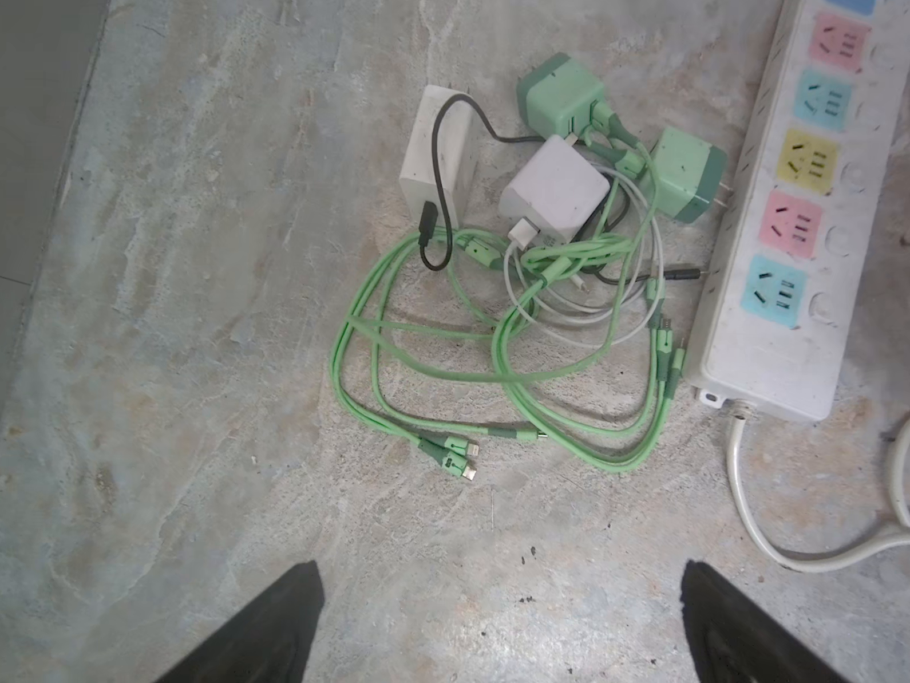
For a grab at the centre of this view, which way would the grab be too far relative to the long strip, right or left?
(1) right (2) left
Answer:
(2) left
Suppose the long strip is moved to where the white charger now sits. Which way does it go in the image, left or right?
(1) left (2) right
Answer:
(1) left
